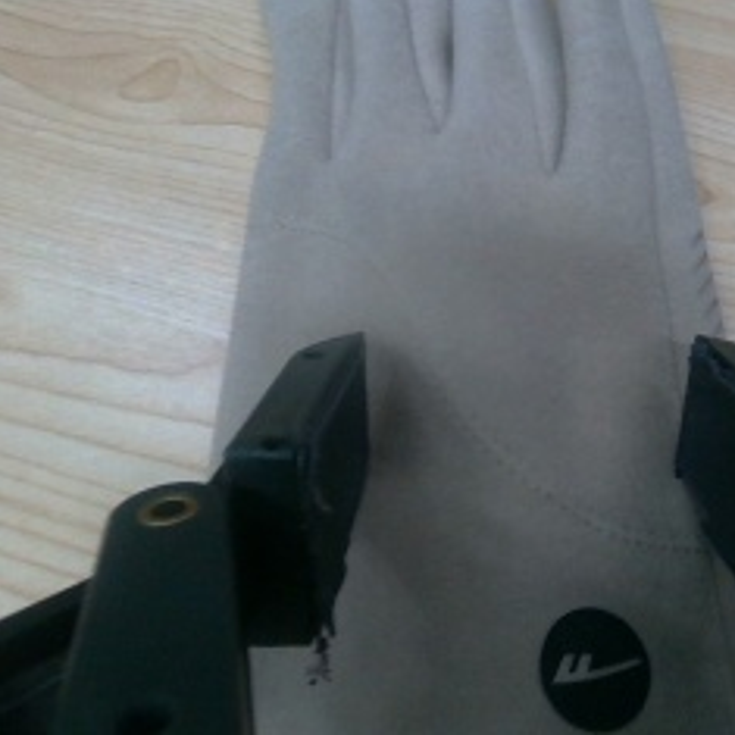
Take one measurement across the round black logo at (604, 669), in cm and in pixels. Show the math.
Real size ≈ 1.2 cm
Endpoints: (542, 669), (648, 669)
Size in pixels = 648 − 542 = 106 px
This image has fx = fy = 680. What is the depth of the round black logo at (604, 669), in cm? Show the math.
Depth = focal length × real size / size in pixels = 680 × 1.2 / 106 = 7.7 cm
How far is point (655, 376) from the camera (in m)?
0.096
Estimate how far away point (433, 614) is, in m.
0.083
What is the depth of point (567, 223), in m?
0.105
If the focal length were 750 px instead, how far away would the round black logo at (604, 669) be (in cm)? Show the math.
Depth = focal length × real size / size in pixels = 750 × 1.2 / 106 = 8.5 cm
